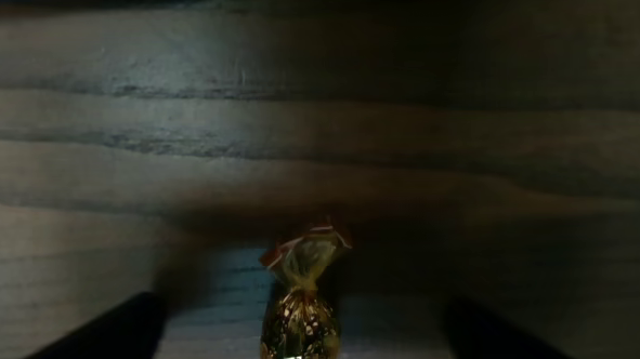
Operator: Between the point at (524, 22) and the gold candy at pixel (301, 318), how far is it?
Robot: Estimated: 8.6 centimetres.
Operator: Let me know whether the gold candy at pixel (301, 318) is farther from the camera than 10 centimetres.
Robot: No
Operator: The point at (17, 163) is how far from the camera?
Robot: Estimated at 8.8 centimetres.
Operator: Tell me the distance from the viewpoint to the point at (524, 22).
Robot: The depth is 8.1 centimetres.
